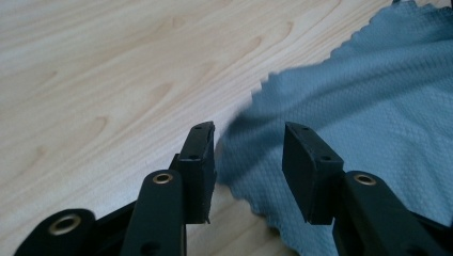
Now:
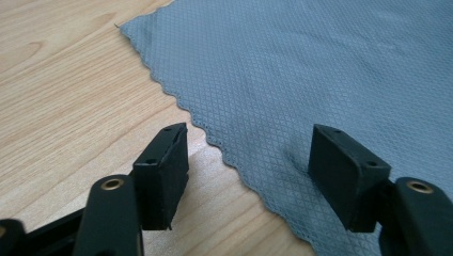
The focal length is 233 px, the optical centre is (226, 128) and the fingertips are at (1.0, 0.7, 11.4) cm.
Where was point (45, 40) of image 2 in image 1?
[108, 115]
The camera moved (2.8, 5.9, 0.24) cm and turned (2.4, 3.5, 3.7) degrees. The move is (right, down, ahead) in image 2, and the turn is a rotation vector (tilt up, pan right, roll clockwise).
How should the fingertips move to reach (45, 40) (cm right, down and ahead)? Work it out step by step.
Match in image 1: (108, 115)
Lens distortion: small
Without the rotation = (108, 115) rotated by (-2.4, -3.5, -3.7) degrees = (89, 133)
Shift in y = 133 - 40 = 93 px
Pixels from centre = 133 - 128 = 5 px
Depth = (focal length * move down - pixels from centre * move ahead) / shift = (233 * 5.9 - 5 * 0.24) / 93 = (1374.7 - 1.2) / 93 = 1373.5 / 93 = 14.8 cm
Right of the camera ~ -11.7 cm
Down from the camera ~ -5.7 cm
Offset = (right, down, depth) - fingertips = (-11.7, -5.7, 14.8) - (1.0, 0.7, 11.4) = (-12.7, -6.4, 3.4) cm
Between the fingers? no
